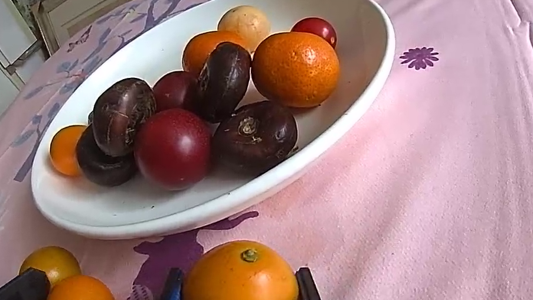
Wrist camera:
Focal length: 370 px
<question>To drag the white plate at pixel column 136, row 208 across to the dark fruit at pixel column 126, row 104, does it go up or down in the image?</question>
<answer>up</answer>
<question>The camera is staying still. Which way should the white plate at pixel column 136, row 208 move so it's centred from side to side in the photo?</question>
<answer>right</answer>
